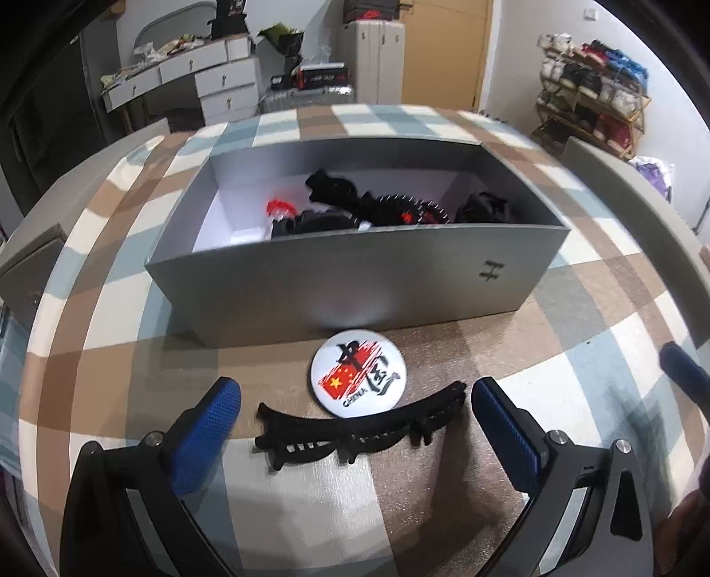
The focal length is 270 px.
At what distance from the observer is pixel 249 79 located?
40.52 inches

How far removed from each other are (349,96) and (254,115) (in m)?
0.57

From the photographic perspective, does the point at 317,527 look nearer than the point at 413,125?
Yes

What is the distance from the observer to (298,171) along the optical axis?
0.508ft

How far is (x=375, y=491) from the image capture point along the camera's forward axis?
0.09 metres

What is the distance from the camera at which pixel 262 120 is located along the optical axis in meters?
0.37

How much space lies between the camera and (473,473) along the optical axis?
3.75 inches

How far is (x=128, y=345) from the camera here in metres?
0.13

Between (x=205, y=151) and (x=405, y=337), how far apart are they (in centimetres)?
37.5

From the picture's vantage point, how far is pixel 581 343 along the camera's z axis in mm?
132

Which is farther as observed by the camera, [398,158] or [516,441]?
[398,158]

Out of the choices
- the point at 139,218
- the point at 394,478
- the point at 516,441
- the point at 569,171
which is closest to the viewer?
the point at 516,441

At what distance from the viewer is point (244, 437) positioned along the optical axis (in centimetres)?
10.5

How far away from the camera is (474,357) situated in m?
0.13

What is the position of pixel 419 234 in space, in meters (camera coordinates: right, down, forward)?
(0.022, -0.024, 0.089)

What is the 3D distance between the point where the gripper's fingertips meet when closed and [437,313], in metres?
0.05

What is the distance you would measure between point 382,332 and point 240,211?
12.5 cm

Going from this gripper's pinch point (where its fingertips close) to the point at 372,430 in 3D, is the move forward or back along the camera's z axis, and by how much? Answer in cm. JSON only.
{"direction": "back", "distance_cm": 2.9}

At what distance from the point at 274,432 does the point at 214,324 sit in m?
0.05

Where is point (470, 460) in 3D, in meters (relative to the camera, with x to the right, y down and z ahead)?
(0.051, 0.070, 0.099)

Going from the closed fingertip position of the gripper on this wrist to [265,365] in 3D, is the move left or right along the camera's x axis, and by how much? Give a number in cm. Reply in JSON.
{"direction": "left", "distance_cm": 4.4}

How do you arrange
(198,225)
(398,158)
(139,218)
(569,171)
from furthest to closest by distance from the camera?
(569,171), (139,218), (398,158), (198,225)

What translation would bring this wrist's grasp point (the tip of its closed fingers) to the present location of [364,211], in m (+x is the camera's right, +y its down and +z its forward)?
(0.005, -0.084, 0.011)

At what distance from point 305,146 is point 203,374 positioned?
140 mm

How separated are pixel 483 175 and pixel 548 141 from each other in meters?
1.60

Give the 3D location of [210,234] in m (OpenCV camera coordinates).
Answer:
(-0.086, -0.041, 0.141)

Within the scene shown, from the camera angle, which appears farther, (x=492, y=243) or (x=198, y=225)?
(x=198, y=225)
